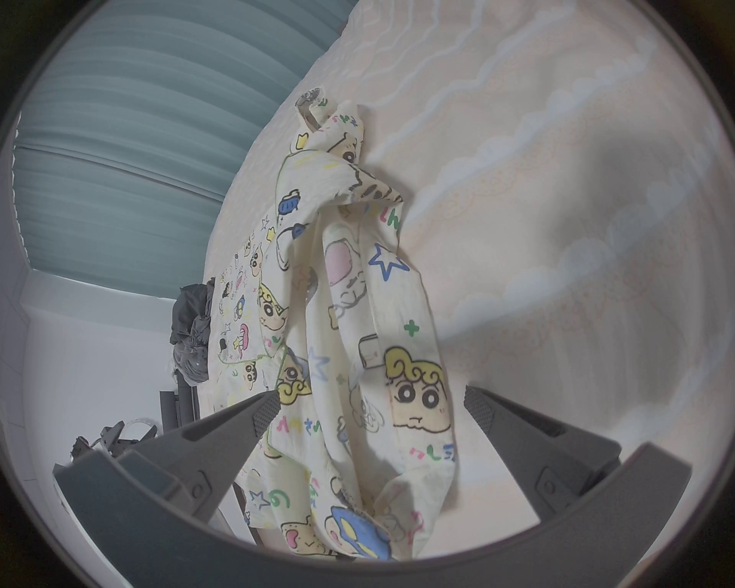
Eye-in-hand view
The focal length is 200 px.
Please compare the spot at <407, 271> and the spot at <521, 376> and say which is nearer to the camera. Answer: spot at <521, 376>
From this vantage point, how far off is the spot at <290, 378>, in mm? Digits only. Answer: 146
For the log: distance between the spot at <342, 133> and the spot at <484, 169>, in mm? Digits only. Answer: 126
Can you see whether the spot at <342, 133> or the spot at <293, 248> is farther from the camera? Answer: spot at <342, 133>
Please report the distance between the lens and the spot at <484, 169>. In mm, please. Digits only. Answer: 91
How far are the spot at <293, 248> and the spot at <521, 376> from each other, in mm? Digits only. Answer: 133
